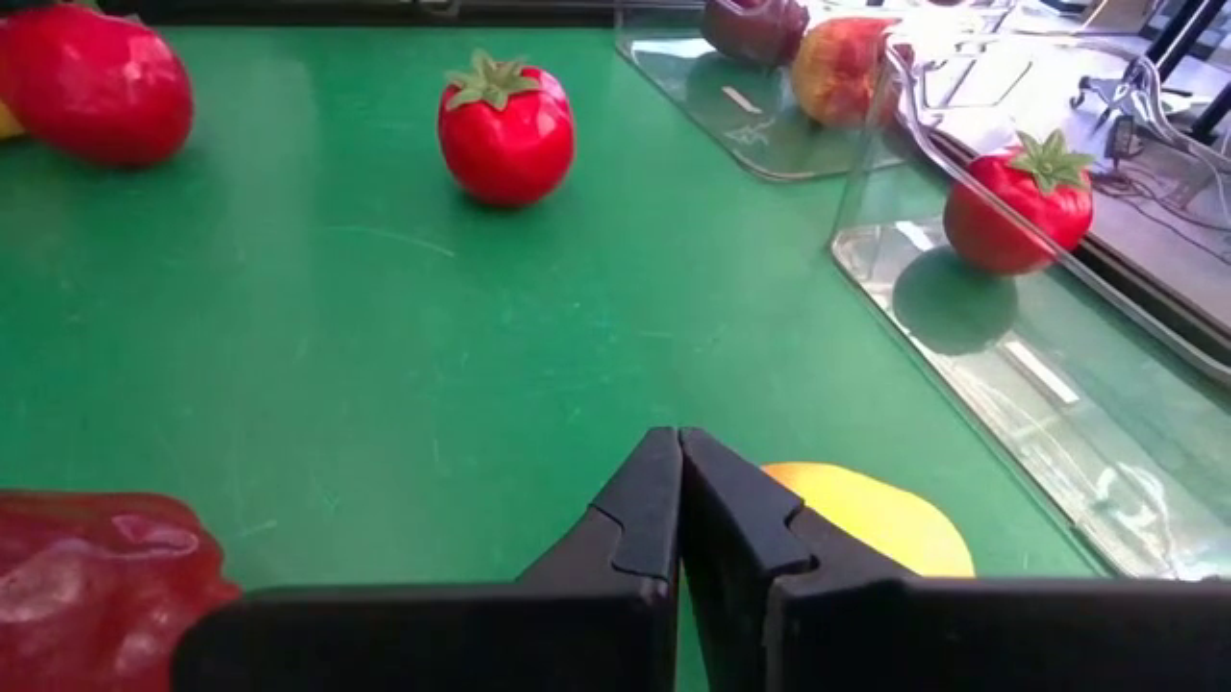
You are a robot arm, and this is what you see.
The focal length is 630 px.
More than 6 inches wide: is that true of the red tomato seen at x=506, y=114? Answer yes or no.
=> no
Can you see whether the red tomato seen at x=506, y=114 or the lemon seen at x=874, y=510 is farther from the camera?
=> the red tomato
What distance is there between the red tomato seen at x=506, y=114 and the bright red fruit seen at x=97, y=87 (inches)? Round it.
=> 7 inches
